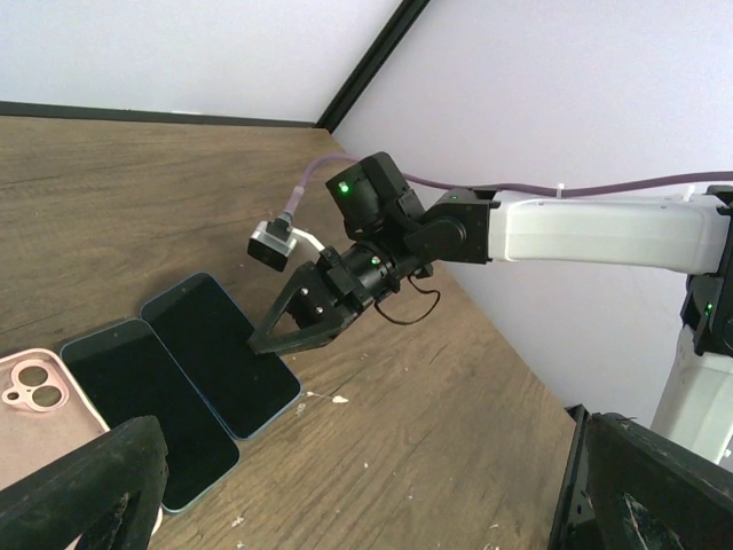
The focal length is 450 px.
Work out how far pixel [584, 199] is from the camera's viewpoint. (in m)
0.375 m
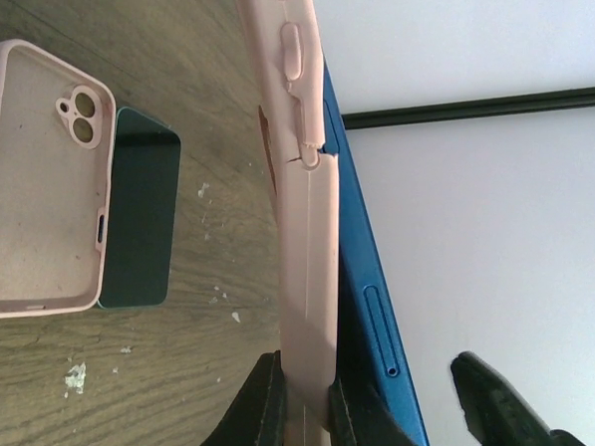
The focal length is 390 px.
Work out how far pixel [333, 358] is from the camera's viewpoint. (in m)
0.074 m
